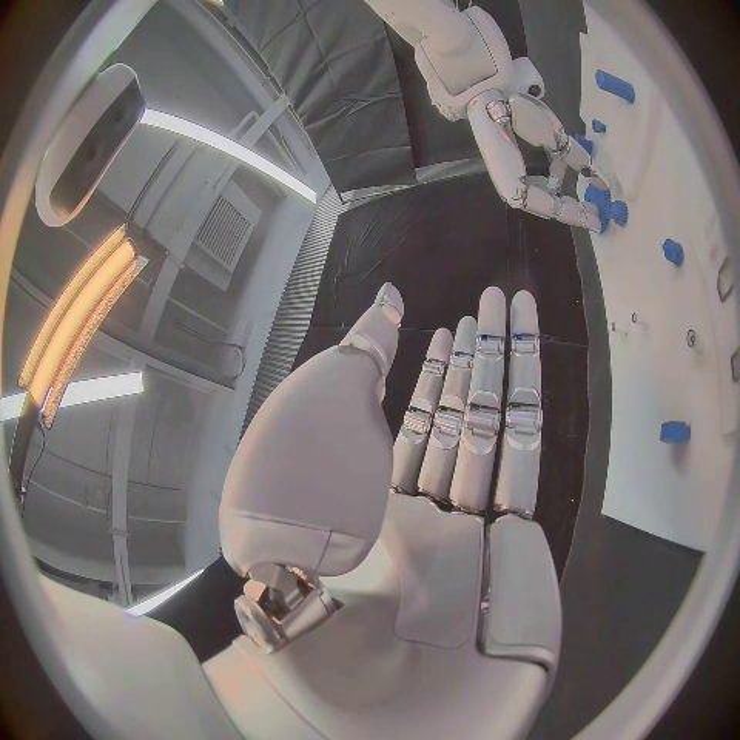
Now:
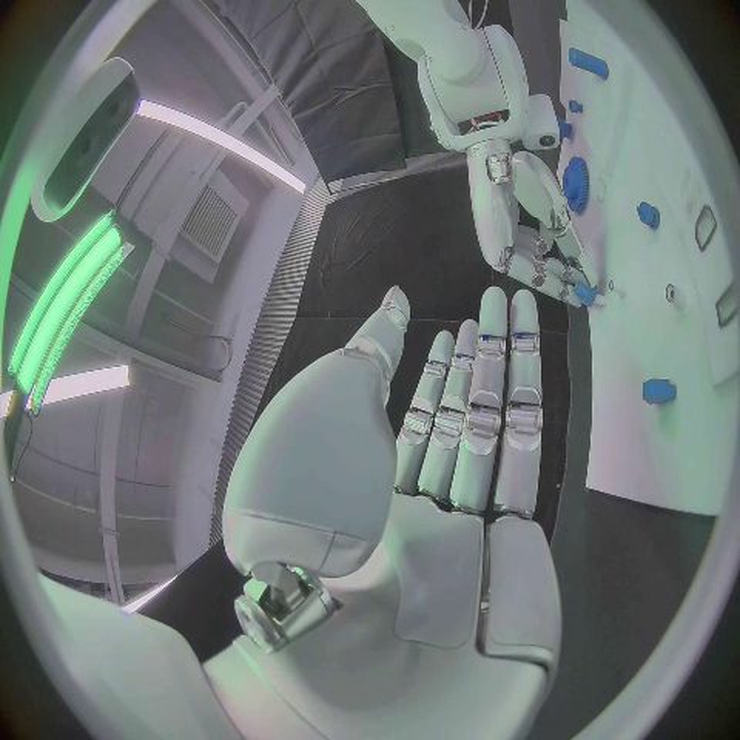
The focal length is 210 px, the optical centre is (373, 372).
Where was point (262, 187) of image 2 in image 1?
[275, 196]
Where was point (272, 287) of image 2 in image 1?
[285, 296]
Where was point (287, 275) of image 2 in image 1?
[300, 284]
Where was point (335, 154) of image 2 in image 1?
[347, 165]
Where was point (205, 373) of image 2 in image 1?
[218, 380]
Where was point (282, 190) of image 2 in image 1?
[295, 199]
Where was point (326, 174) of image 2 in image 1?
[338, 184]
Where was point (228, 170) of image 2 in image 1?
[241, 180]
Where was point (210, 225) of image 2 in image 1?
[224, 235]
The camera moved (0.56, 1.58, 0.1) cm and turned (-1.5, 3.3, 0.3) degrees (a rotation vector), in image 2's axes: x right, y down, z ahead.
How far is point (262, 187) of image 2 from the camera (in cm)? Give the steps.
Match in image 1: (275, 196)
Lens distortion: too large to triangulate
Depth ≈ 166.8 cm
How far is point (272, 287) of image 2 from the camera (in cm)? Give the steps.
Match in image 1: (285, 296)
Lens distortion: too large to triangulate
Depth ≈ 142.9 cm
